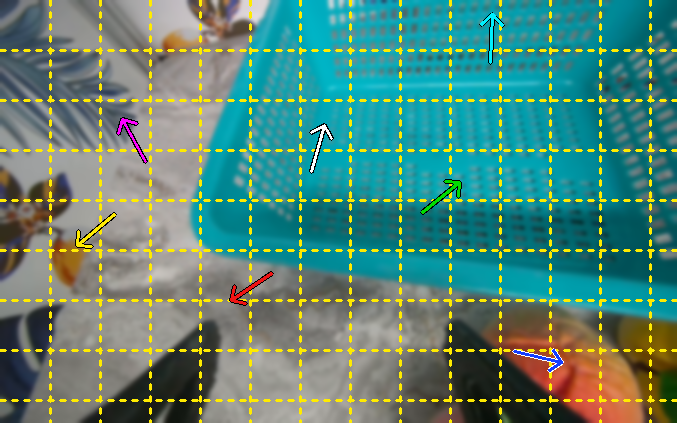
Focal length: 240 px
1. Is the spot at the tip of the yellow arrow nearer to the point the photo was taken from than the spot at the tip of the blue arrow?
no
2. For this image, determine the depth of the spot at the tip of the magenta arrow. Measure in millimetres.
391
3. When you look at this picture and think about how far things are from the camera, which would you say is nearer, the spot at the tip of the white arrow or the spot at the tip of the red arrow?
spot at the tip of the red arrow
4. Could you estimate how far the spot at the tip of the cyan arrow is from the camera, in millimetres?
219
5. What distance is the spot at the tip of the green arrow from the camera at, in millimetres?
229
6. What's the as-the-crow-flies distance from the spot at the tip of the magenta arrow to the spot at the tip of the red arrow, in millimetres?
370
